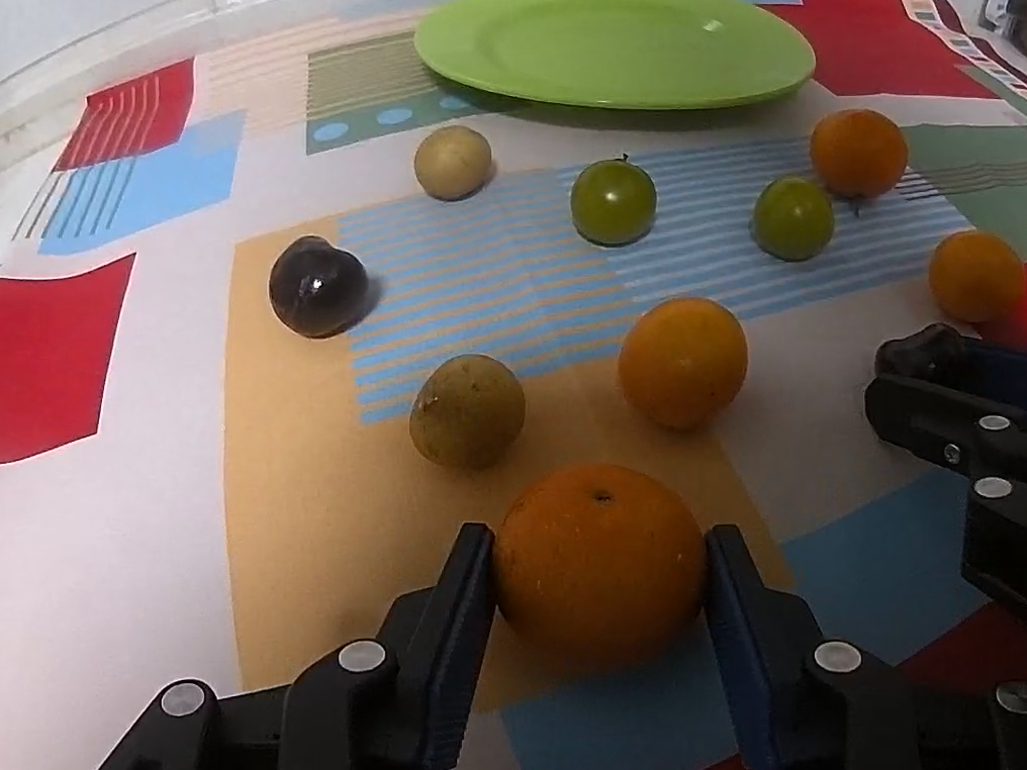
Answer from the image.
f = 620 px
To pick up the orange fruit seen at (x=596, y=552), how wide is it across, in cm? approximately 3.6 cm
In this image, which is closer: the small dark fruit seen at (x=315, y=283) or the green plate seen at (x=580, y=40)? the small dark fruit
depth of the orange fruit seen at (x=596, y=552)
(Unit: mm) approximately 94 mm
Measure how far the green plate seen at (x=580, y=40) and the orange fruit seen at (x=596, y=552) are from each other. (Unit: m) approximately 0.316 m
